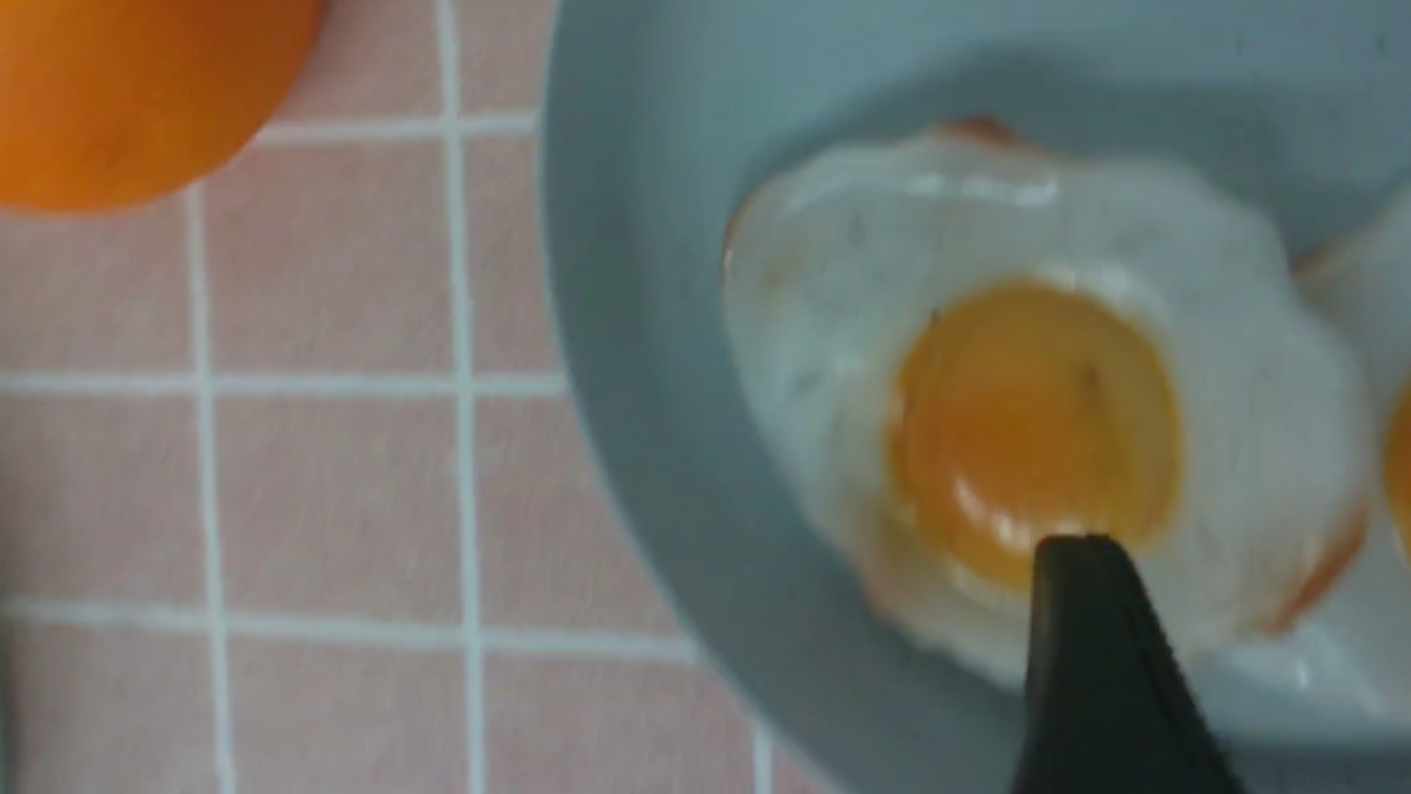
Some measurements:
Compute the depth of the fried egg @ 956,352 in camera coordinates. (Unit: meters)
0.161
